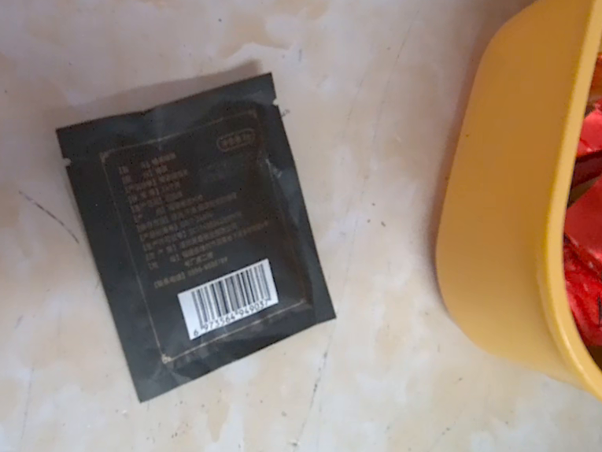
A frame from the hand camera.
Along the camera's viewing axis, the point at [299, 450] is 20 cm out.
Between the point at [427, 222] and the point at [34, 216], the greater distance from the camera belongs to the point at [427, 222].
Along the camera's viewing axis, the point at [24, 335] is 15 cm out.
The actual distance between the point at [34, 216] and the point at [78, 2] is close to 7 cm.
In this image, the depth of the point at [504, 202] is roughly 20 cm.
The point at [335, 13] and the point at [78, 2] differ in depth, and the closer of them is the point at [78, 2].
The straight-line distance between the point at [504, 202] and the point at [335, 13] is 9 cm.
